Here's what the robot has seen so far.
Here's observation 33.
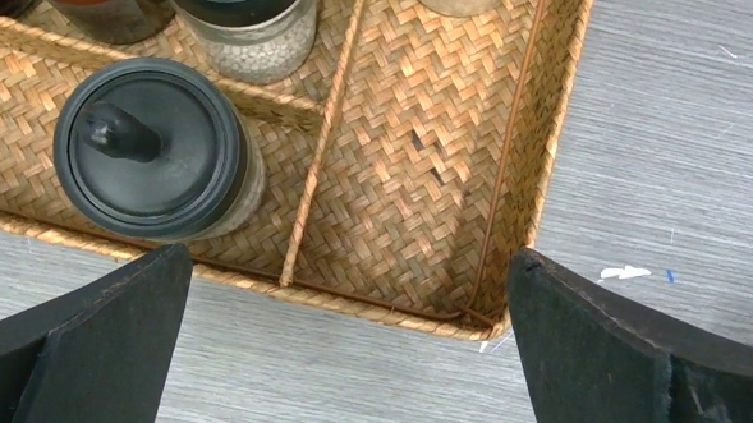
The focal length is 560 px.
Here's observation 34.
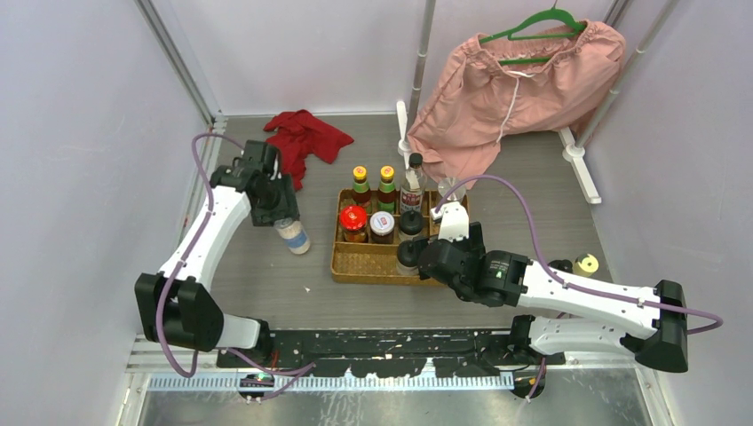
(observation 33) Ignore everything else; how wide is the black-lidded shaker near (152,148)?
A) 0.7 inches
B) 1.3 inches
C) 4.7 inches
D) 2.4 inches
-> D
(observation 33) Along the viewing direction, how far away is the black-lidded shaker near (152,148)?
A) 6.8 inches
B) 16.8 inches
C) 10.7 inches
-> A
